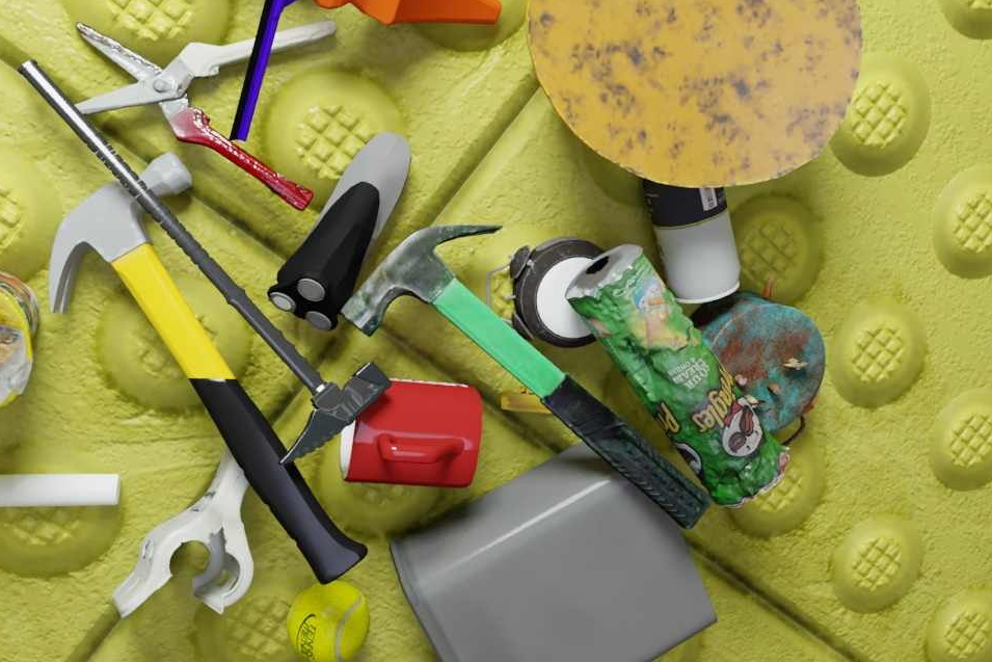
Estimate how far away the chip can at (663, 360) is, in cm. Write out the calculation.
Edges: (595, 257), (766, 491)
Actual size parallel to the image plane ~ 23.0 cm
Size in the image = sqrt((766 - 595)**2 + (491 - 257)**2) = 290 px
Focal length ~ 950 px
Distance from the camera = focal length * actual size / size in the image = 950 * 23.0 / 290 = 75.3 cm
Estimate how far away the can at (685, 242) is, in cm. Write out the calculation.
Edges: (679, 186), (706, 303)
Actual size parallel to the image plane ~ 10.0 cm
Size in the image = sqrt((706 - 679)**2 + (303 - 186)**2) = 120 px
Distance from the camera = focal length * actual size / size in the image = 950 * 10.0 / 120 = 79.2 cm
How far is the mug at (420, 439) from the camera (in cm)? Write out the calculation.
Edges: (341, 434), (481, 434)
Actual size parallel to the image plane ~ 10.9 cm
Size in the image = 481 - 341 = 140 px
Distance from the camera = focal length * actual size / size in the image = 950 * 10.9 / 140 = 74.0 cm
